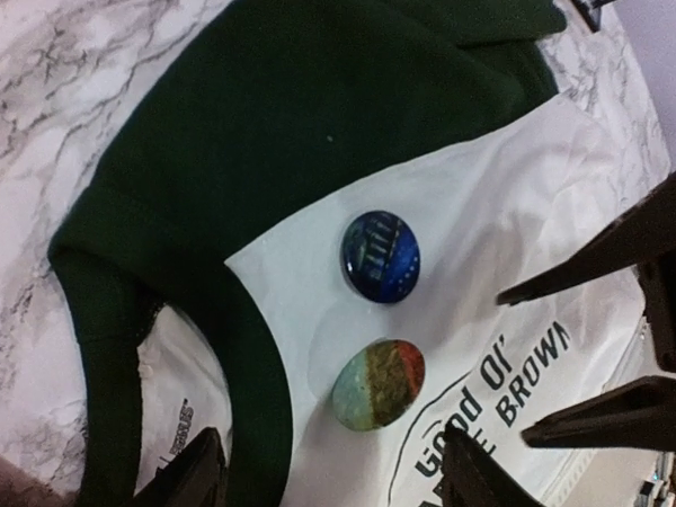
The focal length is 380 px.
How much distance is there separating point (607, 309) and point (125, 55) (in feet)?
1.32

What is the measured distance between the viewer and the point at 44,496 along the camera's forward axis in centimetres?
11.0

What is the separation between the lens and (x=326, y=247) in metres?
0.17

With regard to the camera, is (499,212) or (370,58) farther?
(499,212)

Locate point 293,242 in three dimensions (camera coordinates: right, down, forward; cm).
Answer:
(-1.9, -0.4, 16.0)

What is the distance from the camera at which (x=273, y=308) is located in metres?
0.16

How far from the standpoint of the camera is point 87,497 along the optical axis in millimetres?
116

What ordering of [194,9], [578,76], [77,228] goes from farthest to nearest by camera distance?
[578,76]
[194,9]
[77,228]

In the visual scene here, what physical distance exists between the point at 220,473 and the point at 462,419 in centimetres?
16.8

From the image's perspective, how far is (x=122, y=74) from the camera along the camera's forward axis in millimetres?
130

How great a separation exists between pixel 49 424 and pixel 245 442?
0.278 ft

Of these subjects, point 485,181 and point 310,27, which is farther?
point 485,181

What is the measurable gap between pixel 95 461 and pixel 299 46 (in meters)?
0.20

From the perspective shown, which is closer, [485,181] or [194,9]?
[194,9]

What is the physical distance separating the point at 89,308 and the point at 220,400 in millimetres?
65

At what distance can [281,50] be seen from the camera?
0.16 m

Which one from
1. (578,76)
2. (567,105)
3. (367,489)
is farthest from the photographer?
(578,76)

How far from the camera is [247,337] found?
0.15 metres

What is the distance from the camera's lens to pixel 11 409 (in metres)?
0.11

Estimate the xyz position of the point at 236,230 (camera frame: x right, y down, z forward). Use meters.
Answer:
(-0.041, -0.009, 0.149)

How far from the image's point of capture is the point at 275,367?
0.15 meters

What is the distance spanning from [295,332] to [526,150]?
180 millimetres

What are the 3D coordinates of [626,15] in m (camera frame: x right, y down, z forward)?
(0.431, -0.351, 0.381)
